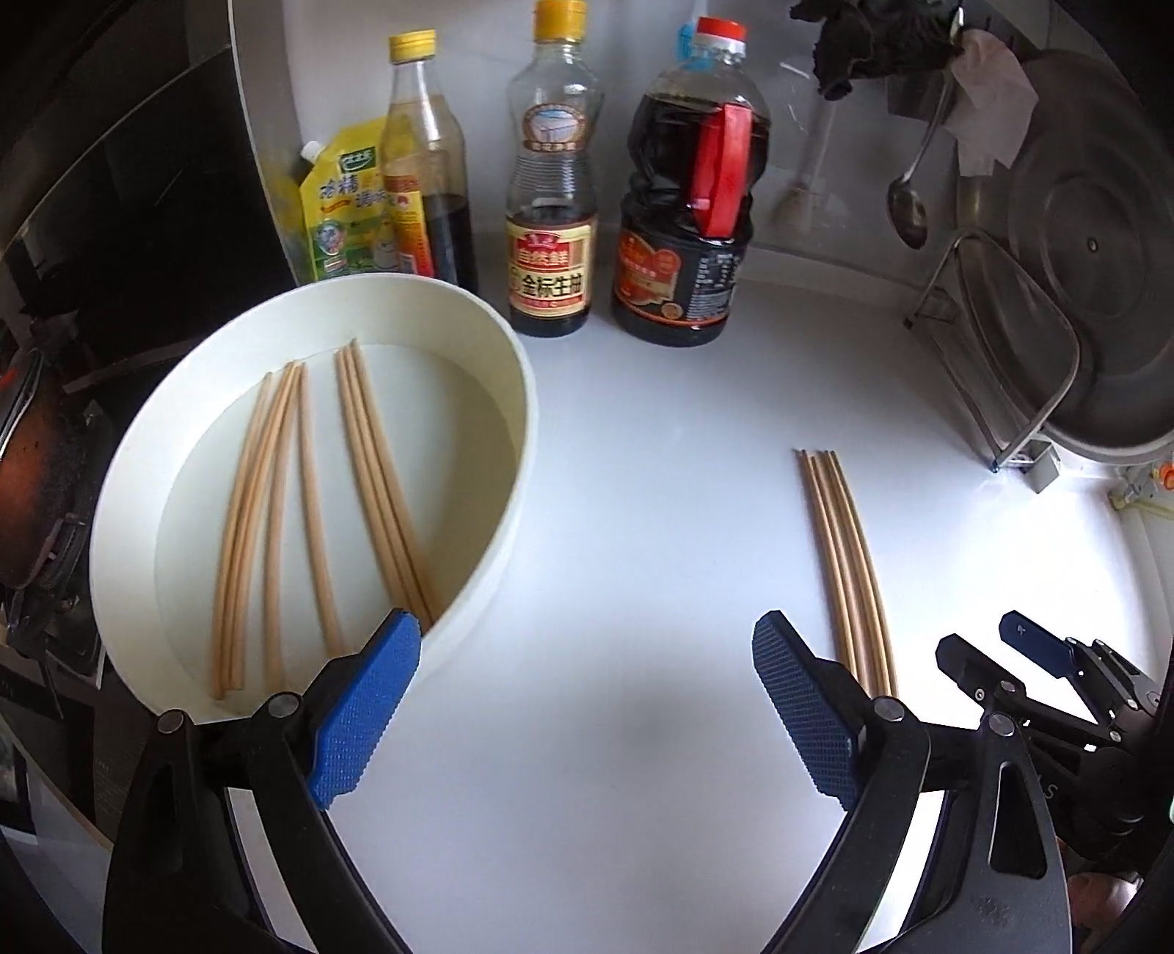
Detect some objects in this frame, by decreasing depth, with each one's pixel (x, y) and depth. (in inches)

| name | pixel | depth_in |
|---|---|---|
| yellow seasoning pouch | [349, 227] | 12.9 |
| metal spoon | [907, 213] | 10.9 |
| soy sauce bottle | [423, 155] | 9.0 |
| wooden chopstick | [261, 470] | 9.0 |
| wooden chopstick | [882, 643] | 8.6 |
| wooden chopstick | [847, 651] | 8.5 |
| large bottle with red handle | [698, 139] | 8.3 |
| wooden chopstick | [394, 586] | 7.9 |
| wooden chopstick | [429, 607] | 7.7 |
| soy sauce bottle | [555, 102] | 7.4 |
| wooden chopstick | [335, 645] | 7.3 |
| wooden chopstick | [274, 668] | 6.8 |

